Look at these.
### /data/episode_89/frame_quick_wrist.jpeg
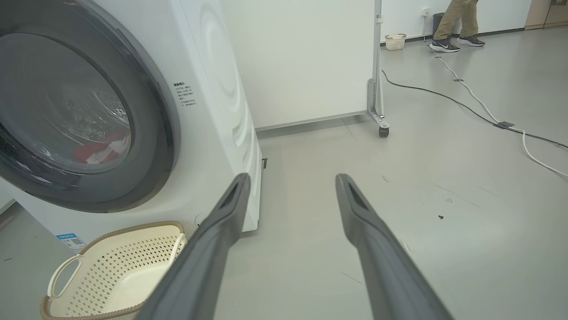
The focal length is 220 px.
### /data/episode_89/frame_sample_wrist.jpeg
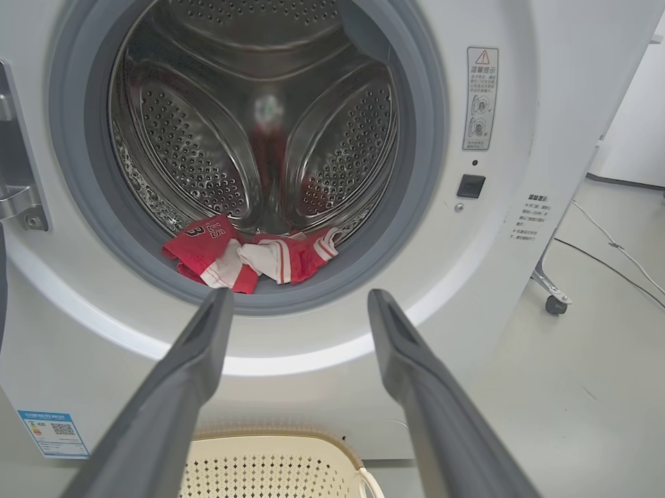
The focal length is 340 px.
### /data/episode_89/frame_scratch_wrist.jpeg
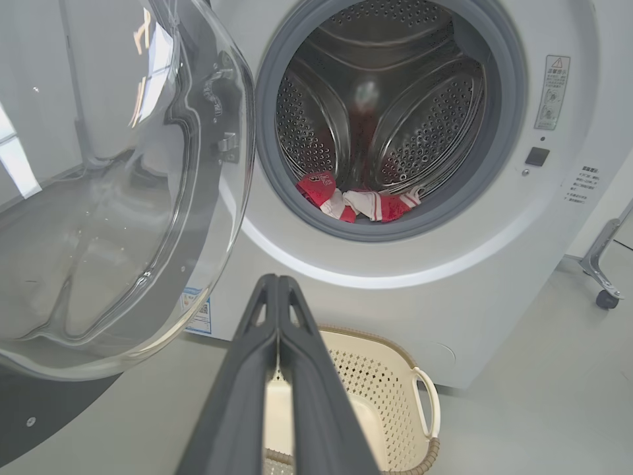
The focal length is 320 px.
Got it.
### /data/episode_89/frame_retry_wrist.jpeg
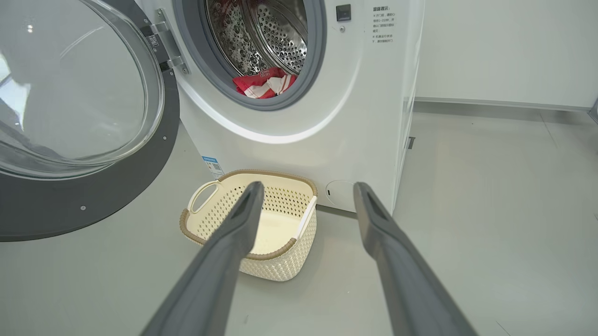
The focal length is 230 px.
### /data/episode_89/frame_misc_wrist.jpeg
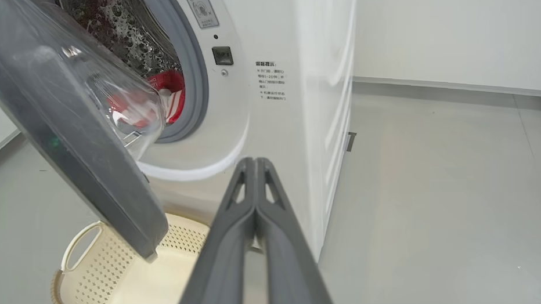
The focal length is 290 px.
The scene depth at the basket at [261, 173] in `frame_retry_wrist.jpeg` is 63.2 centimeters.
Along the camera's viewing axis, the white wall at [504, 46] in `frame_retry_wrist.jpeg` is 73.7 centimeters out.
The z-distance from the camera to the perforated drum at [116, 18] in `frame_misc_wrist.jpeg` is 56.7 centimeters.
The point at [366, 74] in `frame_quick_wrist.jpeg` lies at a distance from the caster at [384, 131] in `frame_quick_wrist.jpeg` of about 28.0 centimeters.
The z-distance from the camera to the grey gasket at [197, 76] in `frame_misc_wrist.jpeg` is 36.5 centimeters.
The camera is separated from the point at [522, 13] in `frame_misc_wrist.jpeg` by 73.4 centimeters.
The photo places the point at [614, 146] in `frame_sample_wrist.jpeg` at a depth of 289.3 centimeters.
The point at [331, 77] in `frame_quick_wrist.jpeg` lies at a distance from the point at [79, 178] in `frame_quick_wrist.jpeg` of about 99.8 centimeters.
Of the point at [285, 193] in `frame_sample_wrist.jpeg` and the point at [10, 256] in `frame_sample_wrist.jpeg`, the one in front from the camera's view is the point at [10, 256] in `frame_sample_wrist.jpeg`.
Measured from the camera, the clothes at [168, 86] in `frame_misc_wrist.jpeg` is 55.1 centimeters away.
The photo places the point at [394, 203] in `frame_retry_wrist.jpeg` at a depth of 58.6 centimeters.
